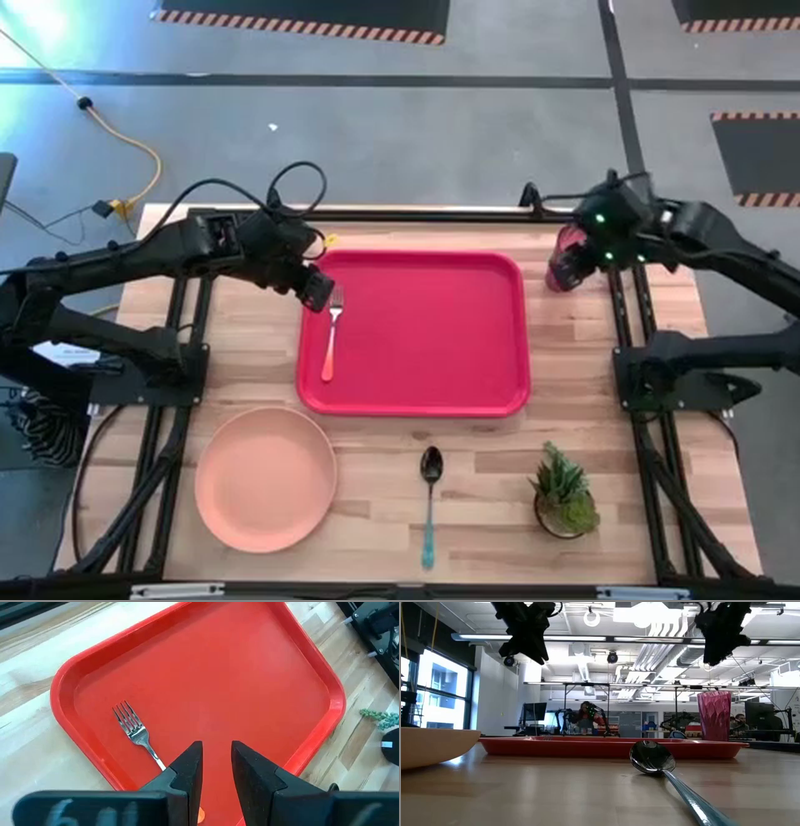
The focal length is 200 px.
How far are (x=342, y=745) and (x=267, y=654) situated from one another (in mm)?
253

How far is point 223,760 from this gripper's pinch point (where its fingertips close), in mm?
223

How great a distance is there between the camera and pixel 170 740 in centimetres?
30.2

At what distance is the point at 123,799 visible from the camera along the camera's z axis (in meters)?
0.035

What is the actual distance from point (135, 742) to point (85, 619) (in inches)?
7.64

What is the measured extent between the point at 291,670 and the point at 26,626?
0.443 metres

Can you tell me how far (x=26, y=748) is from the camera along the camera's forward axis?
242 millimetres

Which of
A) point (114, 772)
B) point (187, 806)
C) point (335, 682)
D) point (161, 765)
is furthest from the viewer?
point (335, 682)

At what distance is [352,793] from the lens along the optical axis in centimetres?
3.6

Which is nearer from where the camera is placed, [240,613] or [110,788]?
[110,788]

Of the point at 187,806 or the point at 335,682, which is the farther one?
the point at 335,682

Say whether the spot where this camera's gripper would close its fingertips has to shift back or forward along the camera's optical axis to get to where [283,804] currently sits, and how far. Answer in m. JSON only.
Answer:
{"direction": "back", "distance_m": 0.055}

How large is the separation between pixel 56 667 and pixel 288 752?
1.299 feet

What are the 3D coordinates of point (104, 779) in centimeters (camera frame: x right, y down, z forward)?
(-12.7, 8.4, 26.4)

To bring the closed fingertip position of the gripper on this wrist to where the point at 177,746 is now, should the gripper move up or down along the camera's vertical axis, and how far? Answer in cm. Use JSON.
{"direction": "down", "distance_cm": 2.7}

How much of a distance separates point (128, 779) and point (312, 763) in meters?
0.336

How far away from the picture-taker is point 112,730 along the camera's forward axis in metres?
0.277

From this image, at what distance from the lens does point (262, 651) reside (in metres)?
0.393

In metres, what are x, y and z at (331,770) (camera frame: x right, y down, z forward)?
(0.262, 0.110, 0.401)

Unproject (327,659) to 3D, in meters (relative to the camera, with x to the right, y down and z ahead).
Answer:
(0.290, -0.129, 0.458)

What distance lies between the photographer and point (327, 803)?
3.8 cm

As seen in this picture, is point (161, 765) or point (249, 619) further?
point (249, 619)

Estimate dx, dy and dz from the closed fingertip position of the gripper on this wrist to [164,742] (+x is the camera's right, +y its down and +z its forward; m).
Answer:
(-0.064, 0.020, 0.188)

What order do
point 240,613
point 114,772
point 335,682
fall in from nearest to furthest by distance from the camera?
1. point 114,772
2. point 240,613
3. point 335,682

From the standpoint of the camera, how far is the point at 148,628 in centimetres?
30.3

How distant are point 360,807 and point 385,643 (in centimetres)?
66.6

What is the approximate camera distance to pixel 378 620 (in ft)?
1.545
